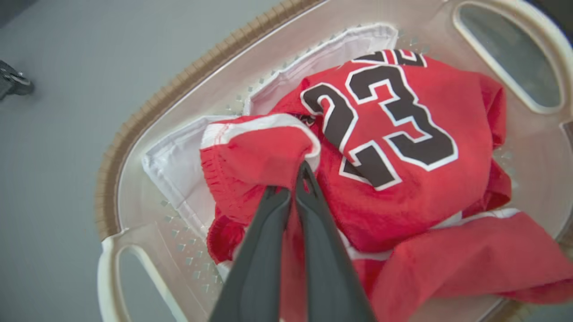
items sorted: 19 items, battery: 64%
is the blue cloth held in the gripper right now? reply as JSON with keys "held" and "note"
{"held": true, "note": "the cloth in the gripper is red and white, not blue"}
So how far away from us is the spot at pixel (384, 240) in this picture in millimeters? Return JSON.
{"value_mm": 127}
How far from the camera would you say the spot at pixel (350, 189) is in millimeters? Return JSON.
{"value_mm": 135}
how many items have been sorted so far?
19 items
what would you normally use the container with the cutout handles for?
It's normally used for holding and carrying laundry.
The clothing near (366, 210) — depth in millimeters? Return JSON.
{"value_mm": 128}
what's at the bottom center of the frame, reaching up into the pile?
the dark gripper fingers
